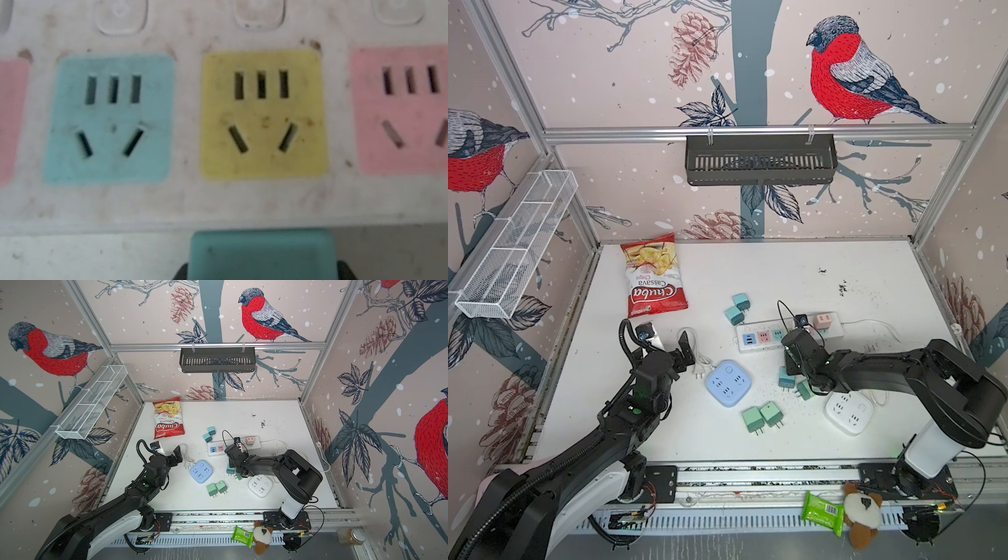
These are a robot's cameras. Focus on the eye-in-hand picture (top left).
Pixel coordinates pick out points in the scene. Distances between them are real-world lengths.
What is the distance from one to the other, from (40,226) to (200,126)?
47mm

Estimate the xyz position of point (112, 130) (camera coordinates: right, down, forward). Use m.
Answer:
(-0.030, -0.003, 0.085)

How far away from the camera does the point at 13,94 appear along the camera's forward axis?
3.59 inches

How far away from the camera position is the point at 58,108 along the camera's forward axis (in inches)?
3.49

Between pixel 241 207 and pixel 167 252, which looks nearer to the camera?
pixel 241 207

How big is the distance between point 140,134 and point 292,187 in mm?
44

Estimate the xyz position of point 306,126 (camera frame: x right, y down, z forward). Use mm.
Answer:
(23, -4, 77)

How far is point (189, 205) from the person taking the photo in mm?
79

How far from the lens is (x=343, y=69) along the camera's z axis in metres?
0.077

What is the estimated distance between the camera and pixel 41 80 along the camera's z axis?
91 millimetres

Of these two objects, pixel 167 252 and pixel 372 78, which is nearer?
pixel 372 78

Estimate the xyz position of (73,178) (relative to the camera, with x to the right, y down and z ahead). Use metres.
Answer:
(-0.039, 0.009, 0.085)

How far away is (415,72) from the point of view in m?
0.074

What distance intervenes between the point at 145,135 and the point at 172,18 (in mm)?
33

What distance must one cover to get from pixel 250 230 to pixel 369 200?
3.2 cm

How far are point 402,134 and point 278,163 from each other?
3.4 cm

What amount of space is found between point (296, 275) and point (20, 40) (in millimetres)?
101

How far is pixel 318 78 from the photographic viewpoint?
0.078 m

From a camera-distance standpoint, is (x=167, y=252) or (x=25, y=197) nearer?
(x=25, y=197)

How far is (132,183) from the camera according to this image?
8.2 centimetres

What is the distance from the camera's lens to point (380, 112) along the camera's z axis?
7.4 centimetres
